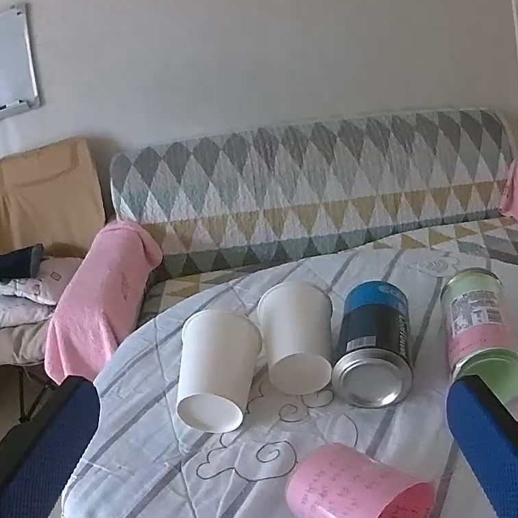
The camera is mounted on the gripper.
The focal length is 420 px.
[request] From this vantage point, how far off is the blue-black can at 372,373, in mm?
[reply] Estimated at 300 millimetres.
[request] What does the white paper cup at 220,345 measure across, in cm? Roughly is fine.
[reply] I'd say 6 centimetres.
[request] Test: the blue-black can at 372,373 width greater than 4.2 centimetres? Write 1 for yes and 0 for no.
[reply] 1
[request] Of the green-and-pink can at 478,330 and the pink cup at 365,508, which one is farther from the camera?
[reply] That would be the green-and-pink can.
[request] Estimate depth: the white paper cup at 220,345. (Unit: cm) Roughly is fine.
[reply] 33 centimetres.
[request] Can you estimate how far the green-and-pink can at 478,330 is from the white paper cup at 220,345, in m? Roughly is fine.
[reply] That's roughly 0.20 metres.
